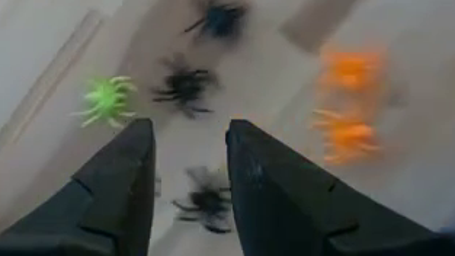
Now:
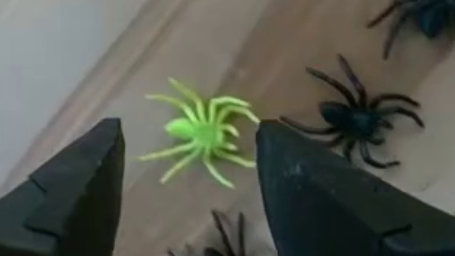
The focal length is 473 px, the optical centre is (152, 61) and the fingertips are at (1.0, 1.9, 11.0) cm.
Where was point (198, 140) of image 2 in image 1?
[102, 102]
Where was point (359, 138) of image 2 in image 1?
[188, 98]
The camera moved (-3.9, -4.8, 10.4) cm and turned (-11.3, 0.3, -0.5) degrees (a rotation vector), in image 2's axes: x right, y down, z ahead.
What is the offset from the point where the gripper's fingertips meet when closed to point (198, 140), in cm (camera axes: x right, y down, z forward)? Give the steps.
Same point in image 1: (102, 102)
Lens distortion: small
Without the rotation = (102, 102) rotated by (11.3, -0.3, 0.5) degrees = (99, 8)
Shift in y = 8 - 140 = -132 px
Pixels from centre = 8 - 61 = -53 px
Depth = (focal length * move down - pixels from centre * move ahead) / shift = (473 * (-4.8) - (-53) * 10.4) / (-132) = (-2270.4 - (-551.2)) / (-132) = -1719.2 / (-132) = 13.0 cm
Right of the camera = (x - centre x) * depth / focal length = (198 - 152) * 13.0 / 473 = 1.3 cm
Down from the camera = (y - centre y) * depth / focal length = (140 - 61) * 13.0 / 473 = 2.2 cm
From the fingertips = (right, down, depth) - fingertips = (1.3, 2.2, 13.0) - (1.0, 1.9, 11.0) = (0.3, 0.3, 2.0) cm
Between the fingers? no
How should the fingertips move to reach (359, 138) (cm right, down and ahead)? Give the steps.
Same point in image 1: (188, 98)
Lens distortion: small
Without the rotation = (188, 98) rotated by (11.3, -0.3, 0.5) degrees = (186, 5)
Shift in x = 186 - 359 = -173 px
Pixels from centre = 186 - 152 = 34 px
Depth = (focal length * move right - pixels from centre * move ahead) / shift = (473 * (-3.9) - 34 * 10.4) / (-173) = (-1844.7 - 353.6) / (-173) = -2198.3 / (-173) = 12.7 cm
Right of the camera = (x - centre x) * depth / focal length = (359 - 152) * 12.7 / 473 = 5.6 cm
Down from the camera = (y - centre y) * depth / focal length = (138 - 61) * 12.7 / 473 = 2.1 cm
From the fingertips = (right, down, depth) - fingertips = (5.6, 2.1, 12.7) - (1.0, 1.9, 11.0) = (4.6, 0.2, 1.7) cm
Between the fingers? no
